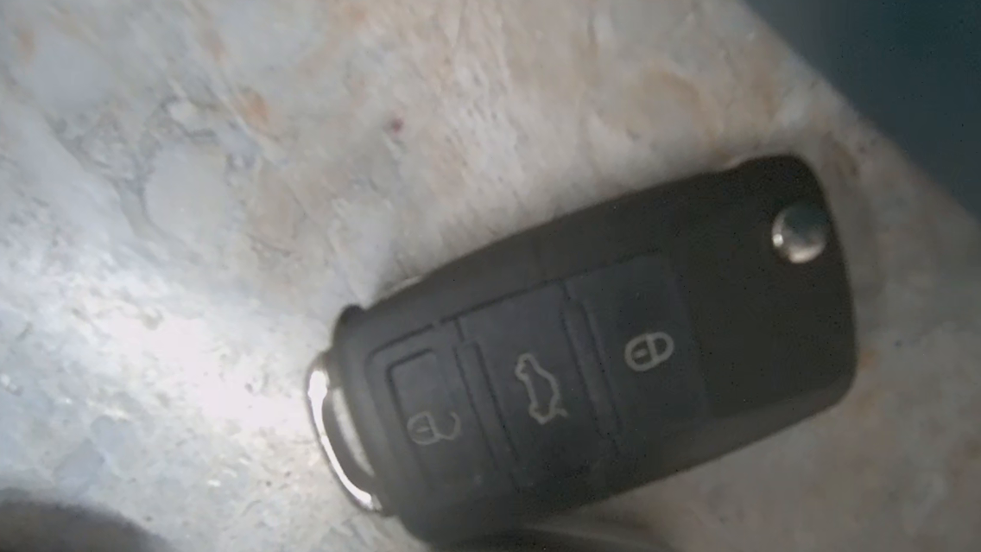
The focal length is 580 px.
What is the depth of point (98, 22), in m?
0.073
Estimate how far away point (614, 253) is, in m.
0.068
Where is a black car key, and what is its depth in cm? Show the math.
Pixel: (643, 333)
Edges: (325, 451), (843, 263)
Apparent span = √((843 − 325)² + (451 − 263)²) = 551 px
Physical span ≈ 7.0 cm
Distance from the camera = focal length × physical span ÷ apparent span = 580 × 7.0 ÷ 551 = 7.4 cm
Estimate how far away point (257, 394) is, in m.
0.086
